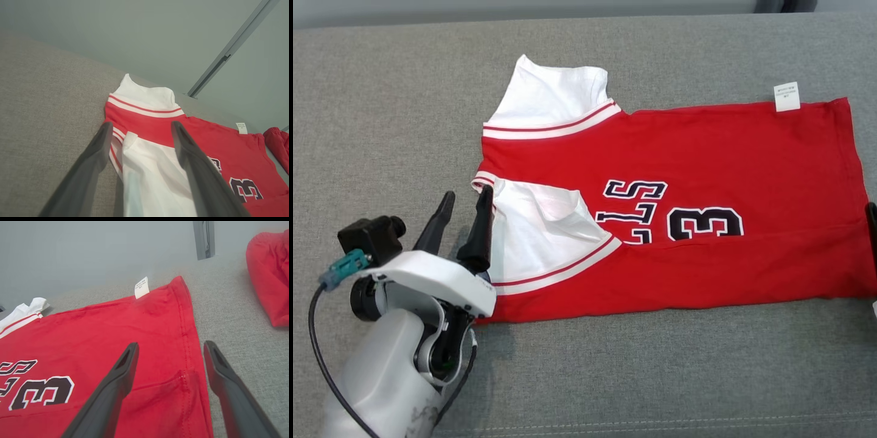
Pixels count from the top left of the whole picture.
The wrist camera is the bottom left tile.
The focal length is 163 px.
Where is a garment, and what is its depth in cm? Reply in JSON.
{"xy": [122, 332], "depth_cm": 22.1}
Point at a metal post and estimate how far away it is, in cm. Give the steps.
Location: (199, 230)
Edges: (193, 230), (214, 229)
Span in pixels = sqrt((214 - 193)^2 + (230 - 229)^2) = 21 px
Real span: about 7.1 cm
Distance = focal length * real span / span in pixels = 163 * 7.1 / 21 = 55.1 cm
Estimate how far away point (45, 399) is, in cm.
17.6
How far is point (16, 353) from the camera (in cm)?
24.0
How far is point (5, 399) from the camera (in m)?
0.189
